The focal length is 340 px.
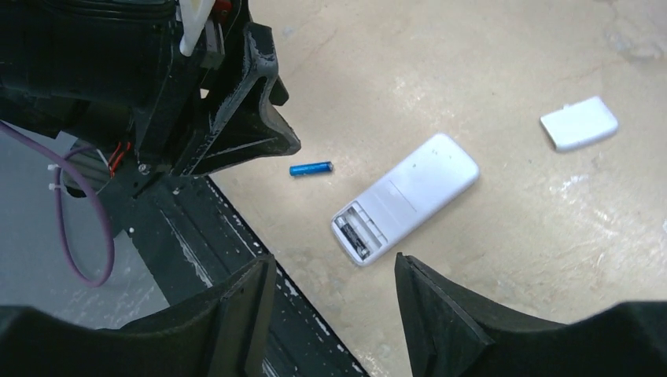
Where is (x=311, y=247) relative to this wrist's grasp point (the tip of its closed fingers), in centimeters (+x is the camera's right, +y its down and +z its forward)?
(-2.5, 2.6, 17.8)

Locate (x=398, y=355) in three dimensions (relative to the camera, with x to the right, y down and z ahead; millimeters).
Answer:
(49, 135, 282)

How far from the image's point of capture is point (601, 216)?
0.27 m

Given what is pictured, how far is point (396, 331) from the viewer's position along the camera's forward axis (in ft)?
0.94

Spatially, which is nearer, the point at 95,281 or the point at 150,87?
the point at 150,87

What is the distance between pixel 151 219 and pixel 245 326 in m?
0.34

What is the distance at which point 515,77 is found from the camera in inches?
12.28

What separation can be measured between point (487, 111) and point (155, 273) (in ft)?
1.22

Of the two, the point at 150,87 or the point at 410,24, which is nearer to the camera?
the point at 150,87

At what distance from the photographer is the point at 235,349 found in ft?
0.29

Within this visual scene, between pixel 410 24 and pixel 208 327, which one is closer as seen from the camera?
pixel 208 327

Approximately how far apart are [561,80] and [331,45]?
22.9cm

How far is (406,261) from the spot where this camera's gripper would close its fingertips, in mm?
36

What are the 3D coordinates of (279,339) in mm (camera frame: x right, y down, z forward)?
(-55, 133, 310)

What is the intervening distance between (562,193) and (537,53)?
0.13 meters

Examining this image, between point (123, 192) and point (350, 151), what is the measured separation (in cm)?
27.6

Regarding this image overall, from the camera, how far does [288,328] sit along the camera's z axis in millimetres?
310

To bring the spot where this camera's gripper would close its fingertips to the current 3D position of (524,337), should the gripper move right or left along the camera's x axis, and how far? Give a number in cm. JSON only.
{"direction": "right", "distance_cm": 2.7}

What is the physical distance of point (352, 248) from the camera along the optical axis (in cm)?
30.1

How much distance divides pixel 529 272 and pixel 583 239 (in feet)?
0.16

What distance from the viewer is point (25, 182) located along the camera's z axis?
45.3 centimetres

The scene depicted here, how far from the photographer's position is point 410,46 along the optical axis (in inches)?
13.80

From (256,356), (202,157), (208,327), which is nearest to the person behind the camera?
(208,327)

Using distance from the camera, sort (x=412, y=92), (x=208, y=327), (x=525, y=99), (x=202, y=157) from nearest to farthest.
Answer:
1. (x=208, y=327)
2. (x=202, y=157)
3. (x=525, y=99)
4. (x=412, y=92)

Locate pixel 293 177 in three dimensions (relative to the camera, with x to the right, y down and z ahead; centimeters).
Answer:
(-4.7, -1.7, 35.0)

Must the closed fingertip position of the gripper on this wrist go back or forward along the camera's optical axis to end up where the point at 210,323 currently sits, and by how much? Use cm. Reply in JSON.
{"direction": "back", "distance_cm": 7.6}

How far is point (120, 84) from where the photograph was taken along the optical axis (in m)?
0.13
